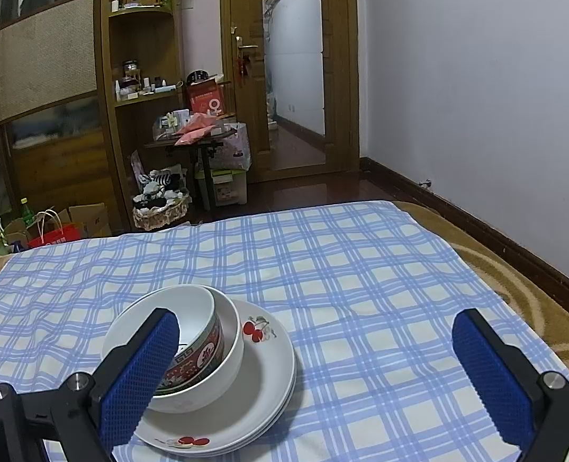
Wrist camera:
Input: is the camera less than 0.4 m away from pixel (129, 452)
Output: yes
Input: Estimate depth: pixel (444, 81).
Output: About 1.317 m.
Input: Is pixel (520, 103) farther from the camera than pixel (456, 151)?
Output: no
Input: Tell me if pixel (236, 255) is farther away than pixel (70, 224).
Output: no
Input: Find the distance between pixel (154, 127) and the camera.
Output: 1.429 m, roughly.
